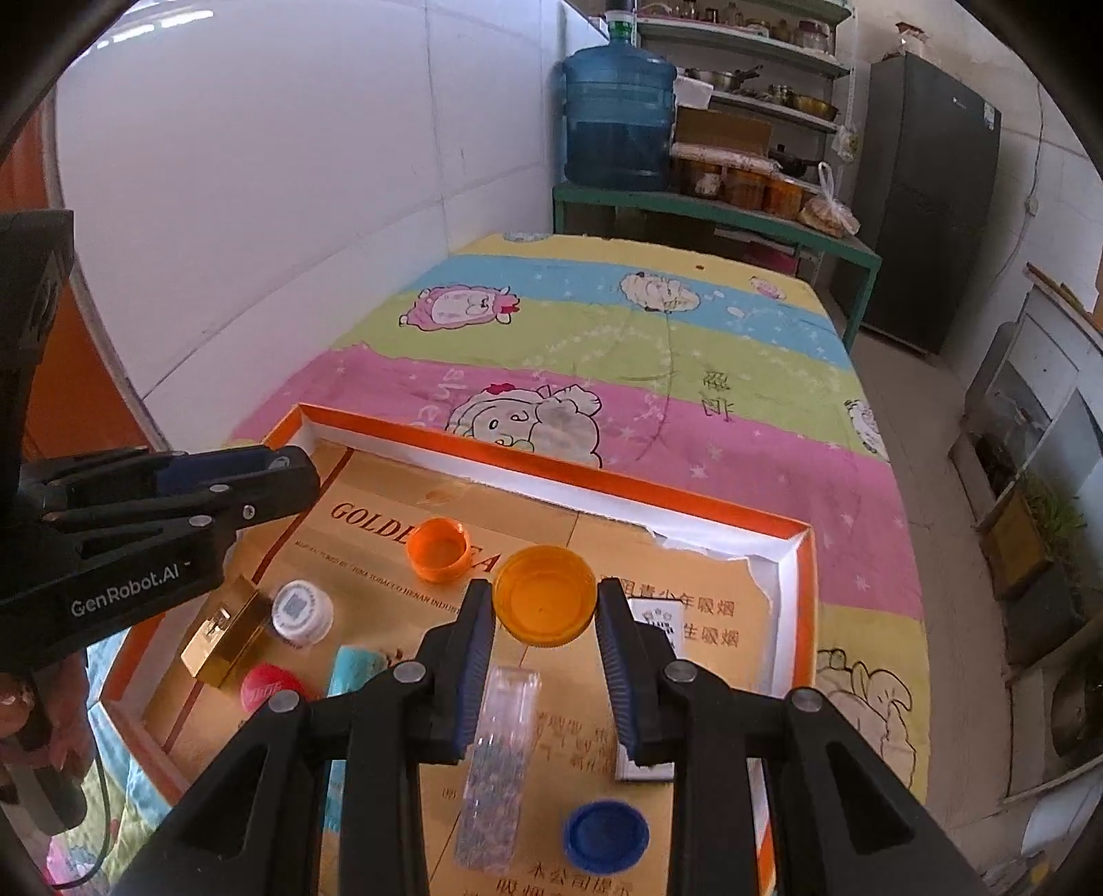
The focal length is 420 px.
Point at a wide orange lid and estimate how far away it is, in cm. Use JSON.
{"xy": [547, 595], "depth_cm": 11.8}
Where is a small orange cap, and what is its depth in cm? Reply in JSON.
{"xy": [438, 548], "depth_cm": 19.8}
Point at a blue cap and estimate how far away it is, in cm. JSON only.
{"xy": [605, 835], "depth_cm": 11.0}
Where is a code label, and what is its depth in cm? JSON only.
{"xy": [302, 611], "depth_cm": 16.2}
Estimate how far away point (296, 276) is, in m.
0.30
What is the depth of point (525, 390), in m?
0.29
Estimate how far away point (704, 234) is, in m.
1.41
